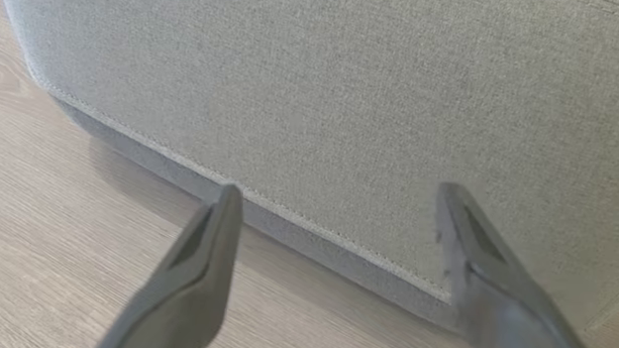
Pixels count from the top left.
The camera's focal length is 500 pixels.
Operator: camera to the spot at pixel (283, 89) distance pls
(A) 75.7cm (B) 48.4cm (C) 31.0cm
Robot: (C)
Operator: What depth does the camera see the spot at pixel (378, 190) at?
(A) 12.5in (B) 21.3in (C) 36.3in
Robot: (A)
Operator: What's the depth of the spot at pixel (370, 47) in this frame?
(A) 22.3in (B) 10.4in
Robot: (B)
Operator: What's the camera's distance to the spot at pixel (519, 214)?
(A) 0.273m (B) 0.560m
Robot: (A)
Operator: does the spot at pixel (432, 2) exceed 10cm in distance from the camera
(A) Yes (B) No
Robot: (A)
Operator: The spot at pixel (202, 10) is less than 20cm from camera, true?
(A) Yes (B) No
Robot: (B)
